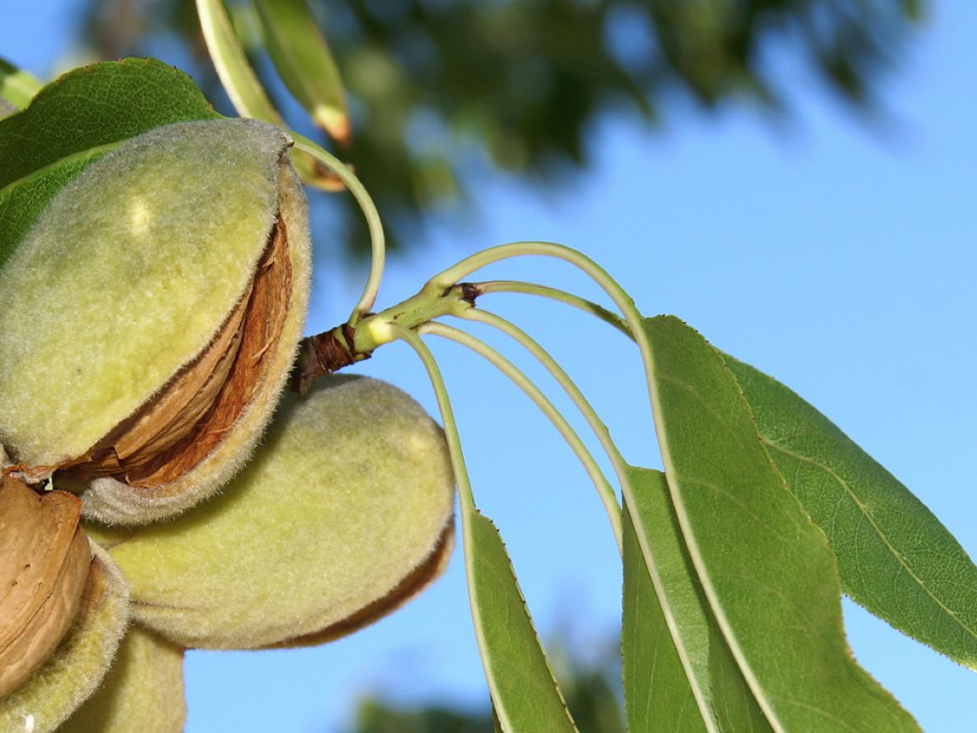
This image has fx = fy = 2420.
What's the distance to the cluster of almonds from the camera position (inches)? No need to be exact. Tell me briefly.
Roughly 9 inches from the viewpoint.
Does the leaf stem at x=545, y=407 appear deeper in the image than the small green fruit at x=149, y=320? True or false?
True
How far is the leaf stem at x=545, y=407 away from the small green fruit at x=149, y=320 (inches)? No need to be exact. Tell me briefly.
Around 2 inches.
Does the spot at pixel x=821, y=647 fall at a range of less than 20 inches from the camera? True or false?
True
The spot at pixel x=21, y=250 is how far from the camera (inches)? No need to be exact. Tell me briefly.
Around 9 inches.
What is the depth value of the spot at pixel x=115, y=448 (inches)? No need to be exact. Answer in a sentence.
The spot at pixel x=115, y=448 sits about 9 inches away.
